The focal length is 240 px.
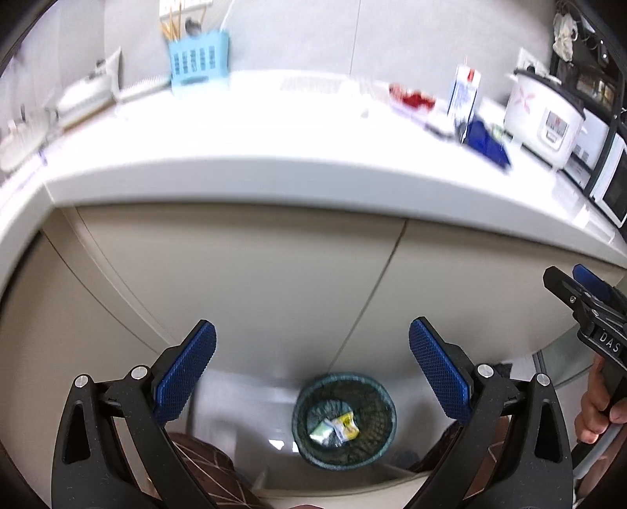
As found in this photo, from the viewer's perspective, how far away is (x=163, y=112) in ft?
0.772

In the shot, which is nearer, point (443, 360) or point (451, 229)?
point (443, 360)

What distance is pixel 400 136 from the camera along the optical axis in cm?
19.1

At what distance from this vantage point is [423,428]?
675 mm

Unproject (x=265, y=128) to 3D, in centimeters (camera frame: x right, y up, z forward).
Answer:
(-3.8, 10.5, 17.4)

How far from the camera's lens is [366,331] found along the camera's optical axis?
38.6 centimetres

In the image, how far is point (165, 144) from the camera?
15.7cm

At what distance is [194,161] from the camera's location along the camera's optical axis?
0.478 feet

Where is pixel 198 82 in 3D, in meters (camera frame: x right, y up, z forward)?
(-0.277, 0.433, 0.429)

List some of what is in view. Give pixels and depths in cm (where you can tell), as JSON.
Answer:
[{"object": "dark mesh wastebasket", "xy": [344, 421]}, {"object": "blue packet", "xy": [488, 143], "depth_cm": 18.6}, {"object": "blue utensil holder", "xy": [198, 63]}, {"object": "red wrapper", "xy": [414, 98], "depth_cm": 29.5}, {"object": "white rice cooker", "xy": [543, 121]}]

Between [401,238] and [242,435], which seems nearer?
[401,238]

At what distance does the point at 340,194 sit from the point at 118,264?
0.328 metres

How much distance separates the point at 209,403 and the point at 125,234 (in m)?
0.758

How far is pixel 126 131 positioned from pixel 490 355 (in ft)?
3.437

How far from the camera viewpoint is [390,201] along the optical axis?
0.549ft

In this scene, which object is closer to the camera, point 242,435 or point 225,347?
point 225,347

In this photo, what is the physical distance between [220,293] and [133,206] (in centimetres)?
16.5

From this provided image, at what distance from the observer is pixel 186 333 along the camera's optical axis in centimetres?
44.9
